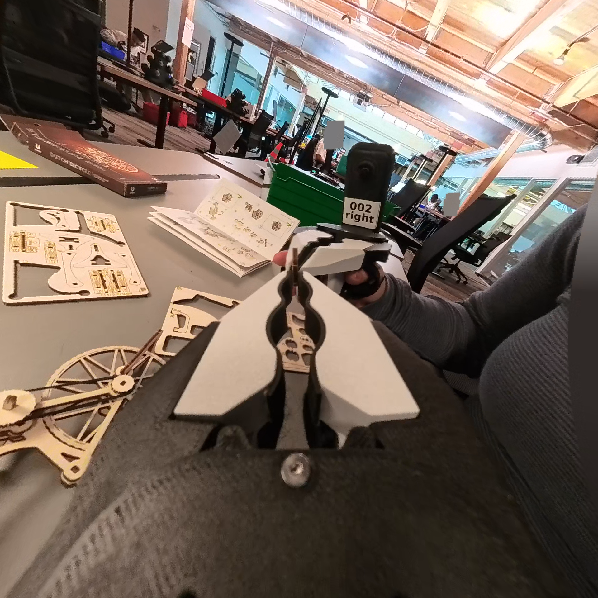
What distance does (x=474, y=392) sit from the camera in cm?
32.7

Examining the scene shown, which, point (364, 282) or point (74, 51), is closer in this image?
point (364, 282)

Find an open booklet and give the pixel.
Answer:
(233, 233)

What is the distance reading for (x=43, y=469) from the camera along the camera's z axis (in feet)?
0.40

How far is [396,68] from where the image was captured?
4702mm

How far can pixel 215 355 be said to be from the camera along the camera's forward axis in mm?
81

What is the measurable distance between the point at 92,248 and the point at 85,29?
6.958ft

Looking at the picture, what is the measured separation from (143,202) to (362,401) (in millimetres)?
451

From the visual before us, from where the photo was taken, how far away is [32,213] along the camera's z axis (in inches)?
10.40

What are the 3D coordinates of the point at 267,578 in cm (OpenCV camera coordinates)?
(-0.5, 4.2, 3.8)

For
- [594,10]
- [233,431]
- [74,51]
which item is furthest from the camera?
[594,10]

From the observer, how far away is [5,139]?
368 mm

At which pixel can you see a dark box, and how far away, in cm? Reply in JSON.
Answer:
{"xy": [90, 168], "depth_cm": 36.8}

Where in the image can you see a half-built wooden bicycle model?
(81, 388)

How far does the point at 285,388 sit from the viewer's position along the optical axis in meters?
0.21

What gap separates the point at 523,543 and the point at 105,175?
507mm

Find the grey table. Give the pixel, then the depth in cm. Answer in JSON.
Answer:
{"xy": [81, 326], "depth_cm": 18.6}

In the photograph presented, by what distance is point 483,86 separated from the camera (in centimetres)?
455.0

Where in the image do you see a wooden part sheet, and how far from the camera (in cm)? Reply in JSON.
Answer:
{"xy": [64, 252], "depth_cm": 23.5}

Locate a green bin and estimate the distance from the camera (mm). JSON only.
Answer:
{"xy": [301, 197], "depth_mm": 560}

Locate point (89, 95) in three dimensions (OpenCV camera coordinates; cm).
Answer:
(-135.9, -132.4, 163.0)

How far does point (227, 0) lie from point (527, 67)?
574.6 cm

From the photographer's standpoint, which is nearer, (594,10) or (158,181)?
(158,181)
